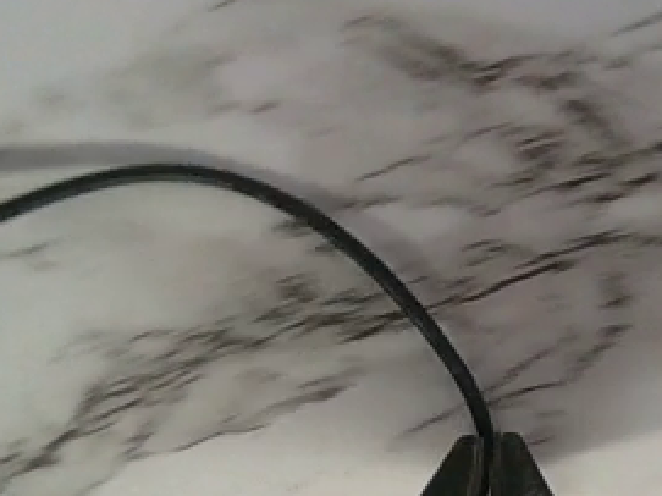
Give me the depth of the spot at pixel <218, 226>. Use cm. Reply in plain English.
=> Roughly 14.6 centimetres.
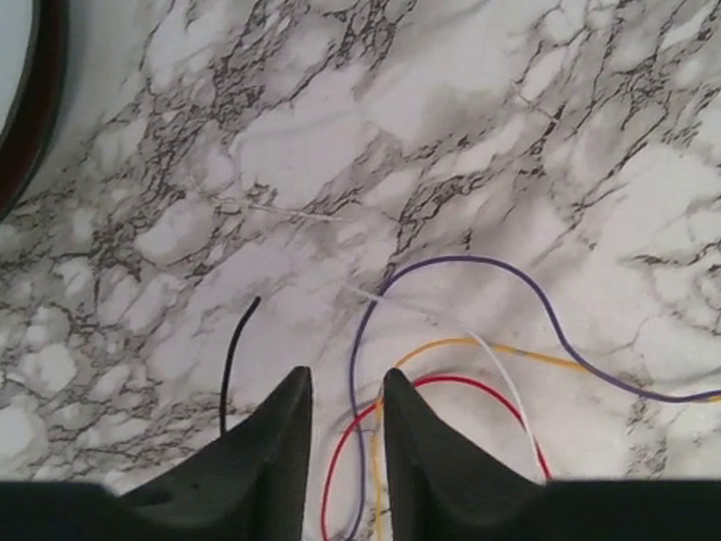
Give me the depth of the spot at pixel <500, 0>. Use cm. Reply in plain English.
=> Roughly 22.9 centimetres.
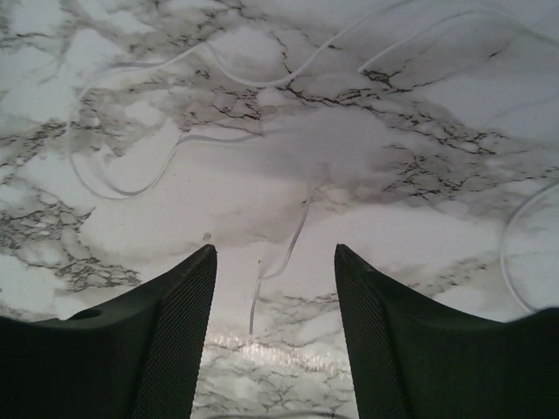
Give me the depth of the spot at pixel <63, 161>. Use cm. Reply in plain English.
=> Roughly 21.1 centimetres.
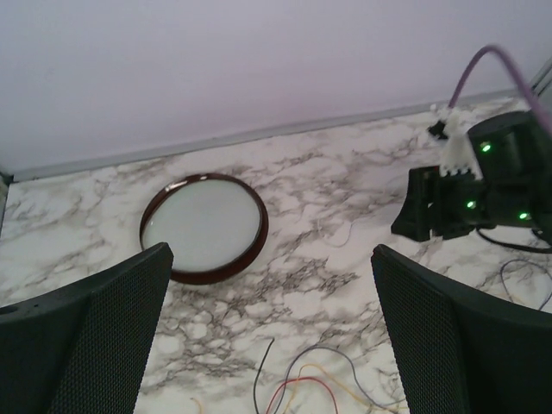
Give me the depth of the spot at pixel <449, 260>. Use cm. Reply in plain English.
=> Roughly 55.3 centimetres.
